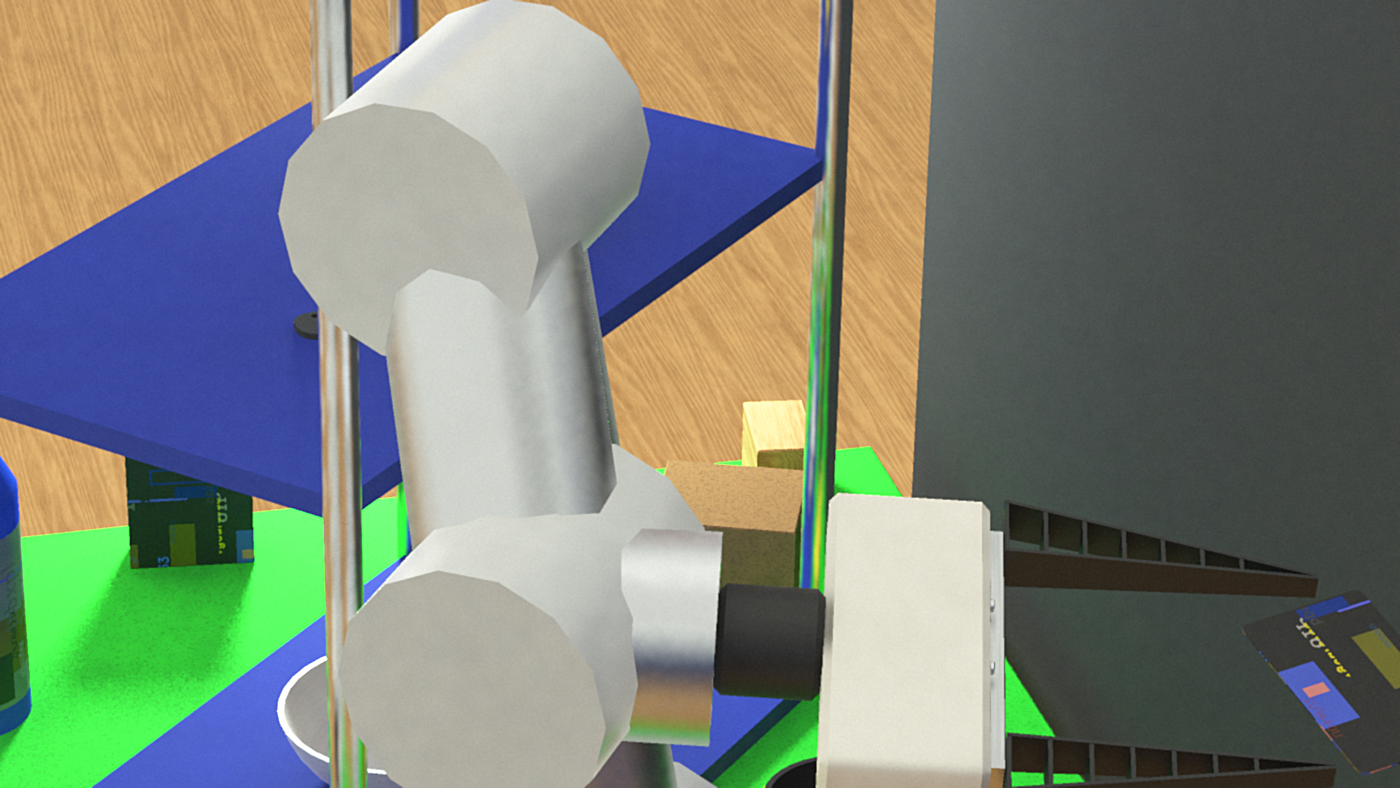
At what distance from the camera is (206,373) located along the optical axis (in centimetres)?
183.1

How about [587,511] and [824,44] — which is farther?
[824,44]

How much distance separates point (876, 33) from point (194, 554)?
3.172 meters

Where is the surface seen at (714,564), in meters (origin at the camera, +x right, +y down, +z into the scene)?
(0.005, 0.063, 1.506)

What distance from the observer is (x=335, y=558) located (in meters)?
1.731

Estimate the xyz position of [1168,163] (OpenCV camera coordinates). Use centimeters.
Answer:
(23.2, -11.4, 201.3)

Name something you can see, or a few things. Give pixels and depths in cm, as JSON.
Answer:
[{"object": "card", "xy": [1340, 673], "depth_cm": 153.3}]

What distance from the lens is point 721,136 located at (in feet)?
6.827

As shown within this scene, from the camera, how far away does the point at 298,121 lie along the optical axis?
2.087 meters

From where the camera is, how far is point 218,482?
5.777 feet

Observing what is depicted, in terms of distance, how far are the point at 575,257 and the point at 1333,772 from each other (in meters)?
0.344

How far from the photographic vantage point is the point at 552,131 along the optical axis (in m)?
1.533

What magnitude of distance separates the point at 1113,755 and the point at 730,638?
14.8 cm

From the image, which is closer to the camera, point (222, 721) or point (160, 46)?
point (222, 721)

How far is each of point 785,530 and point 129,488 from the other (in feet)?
1.219

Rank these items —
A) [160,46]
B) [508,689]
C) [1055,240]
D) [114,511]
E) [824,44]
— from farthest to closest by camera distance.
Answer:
[160,46] > [114,511] > [1055,240] > [824,44] > [508,689]

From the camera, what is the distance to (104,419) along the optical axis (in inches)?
70.44

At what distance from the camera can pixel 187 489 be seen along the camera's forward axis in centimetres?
229.7
